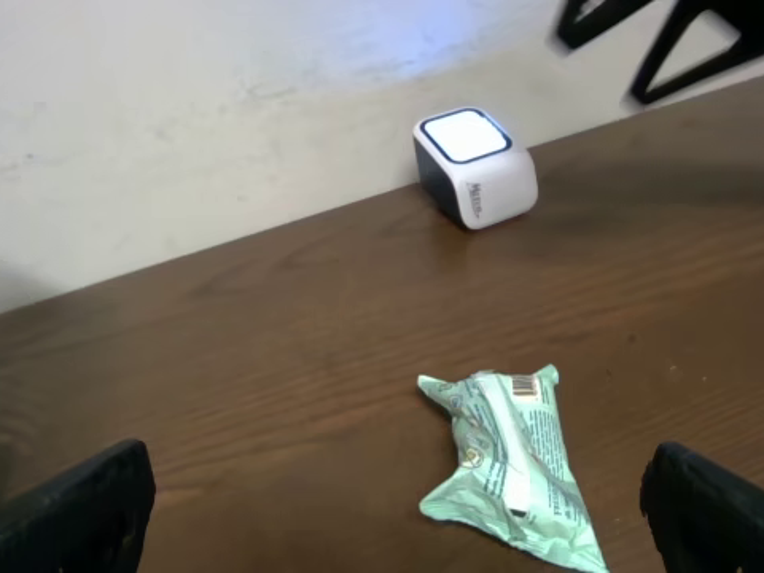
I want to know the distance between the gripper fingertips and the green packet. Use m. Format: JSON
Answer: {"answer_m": 0.156}
